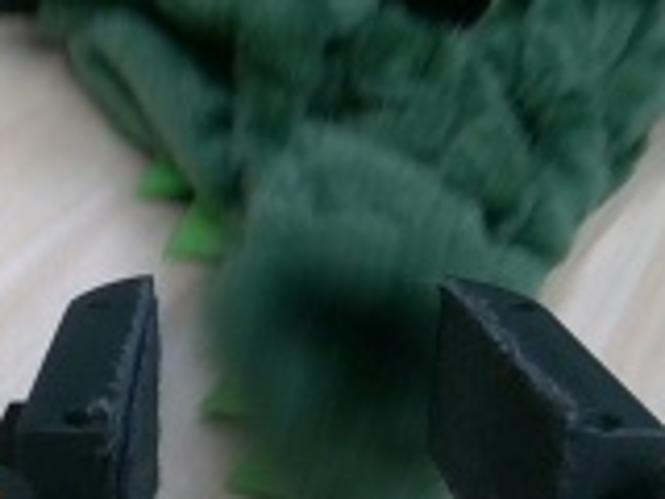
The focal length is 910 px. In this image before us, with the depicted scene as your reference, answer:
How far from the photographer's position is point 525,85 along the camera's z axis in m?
0.23

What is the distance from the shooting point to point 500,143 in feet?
0.70

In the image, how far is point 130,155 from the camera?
232 millimetres

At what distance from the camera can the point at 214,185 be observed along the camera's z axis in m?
0.21

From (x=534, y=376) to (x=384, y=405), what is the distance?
69 millimetres

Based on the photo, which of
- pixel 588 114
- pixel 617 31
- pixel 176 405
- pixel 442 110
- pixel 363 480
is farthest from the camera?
pixel 617 31

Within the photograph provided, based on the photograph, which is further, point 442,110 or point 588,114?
point 588,114

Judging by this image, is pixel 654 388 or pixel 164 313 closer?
pixel 164 313

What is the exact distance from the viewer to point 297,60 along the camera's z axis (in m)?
0.20

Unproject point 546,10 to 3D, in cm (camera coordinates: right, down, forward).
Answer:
(5.6, -6.3, 25.3)

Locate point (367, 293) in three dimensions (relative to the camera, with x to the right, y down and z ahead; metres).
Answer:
(0.005, 0.007, 0.146)

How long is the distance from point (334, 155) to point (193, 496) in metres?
0.07

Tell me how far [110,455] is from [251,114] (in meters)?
0.15

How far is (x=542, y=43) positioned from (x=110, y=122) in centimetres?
11.4

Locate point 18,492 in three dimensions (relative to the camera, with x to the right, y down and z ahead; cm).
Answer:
(-2.4, 1.9, 6.7)

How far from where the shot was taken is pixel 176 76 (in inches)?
8.60

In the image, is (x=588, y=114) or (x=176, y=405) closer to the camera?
(x=176, y=405)

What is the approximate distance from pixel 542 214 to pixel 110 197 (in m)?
0.10

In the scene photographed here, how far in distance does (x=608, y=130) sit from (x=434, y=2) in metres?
0.06

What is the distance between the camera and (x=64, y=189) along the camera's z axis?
0.22 metres

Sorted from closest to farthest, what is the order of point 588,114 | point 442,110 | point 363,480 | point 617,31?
point 363,480 → point 442,110 → point 588,114 → point 617,31

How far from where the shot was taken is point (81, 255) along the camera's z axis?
8.17 inches

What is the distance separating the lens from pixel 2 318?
0.629 ft
